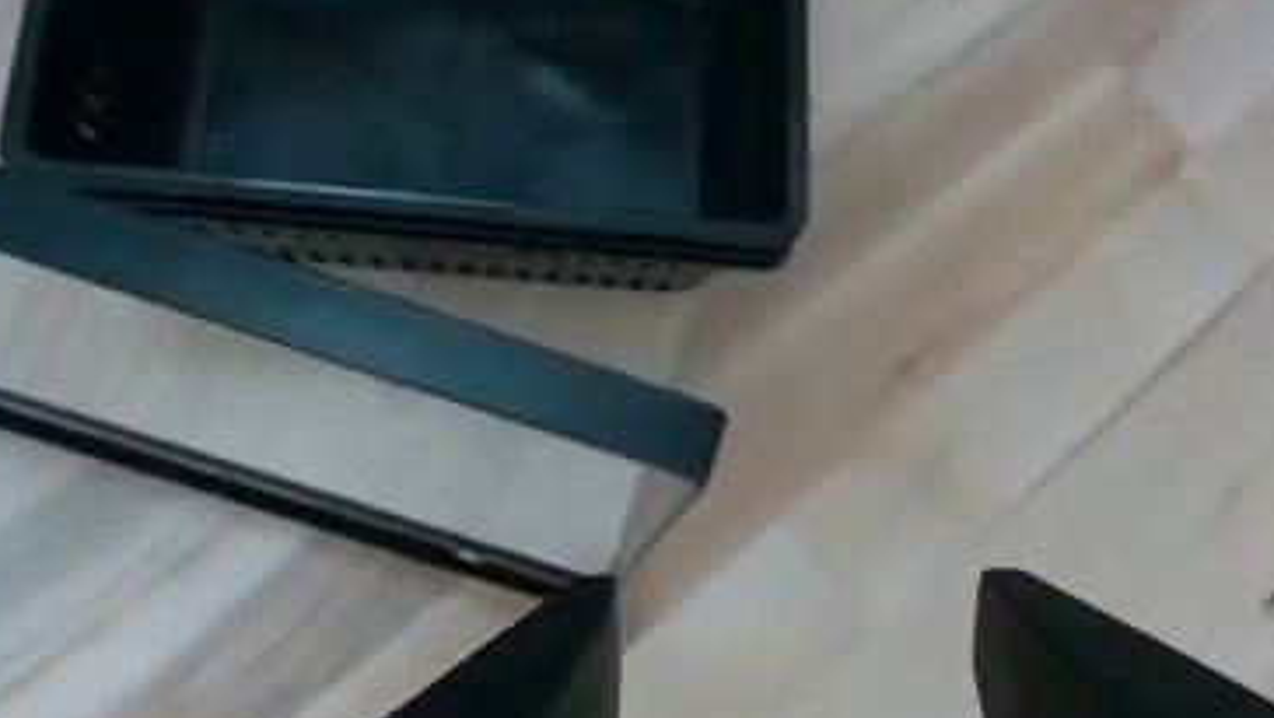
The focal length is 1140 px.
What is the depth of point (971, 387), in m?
0.357
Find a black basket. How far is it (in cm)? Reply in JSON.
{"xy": [414, 33], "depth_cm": 29.3}
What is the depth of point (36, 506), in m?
0.300
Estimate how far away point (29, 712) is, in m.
0.286
